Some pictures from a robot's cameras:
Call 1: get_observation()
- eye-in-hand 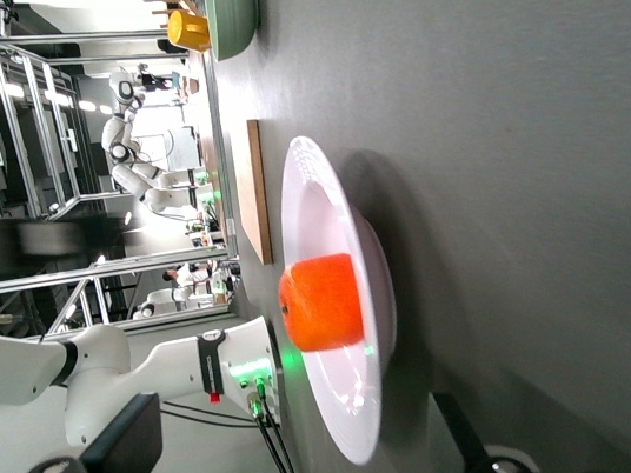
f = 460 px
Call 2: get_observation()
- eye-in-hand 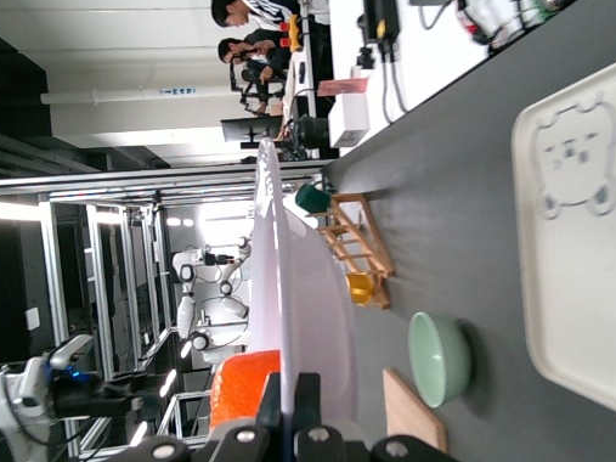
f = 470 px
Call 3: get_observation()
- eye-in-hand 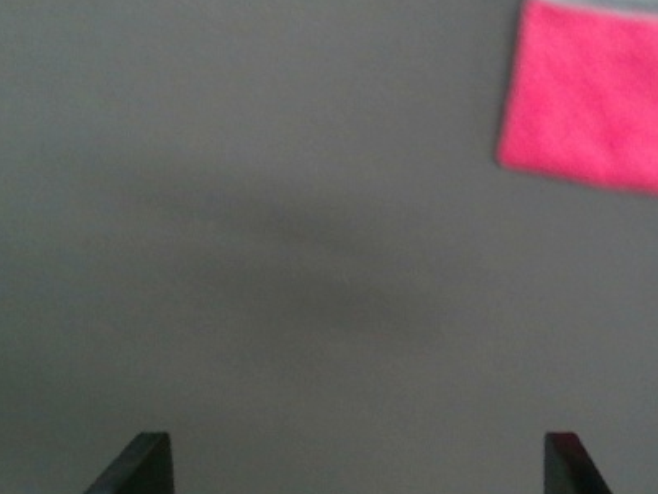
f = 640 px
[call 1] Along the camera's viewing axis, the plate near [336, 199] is 243mm out.
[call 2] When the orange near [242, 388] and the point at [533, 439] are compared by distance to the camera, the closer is the orange near [242, 388].
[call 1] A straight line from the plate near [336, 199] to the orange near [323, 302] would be 75mm long.
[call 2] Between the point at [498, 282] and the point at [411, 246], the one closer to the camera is the point at [498, 282].
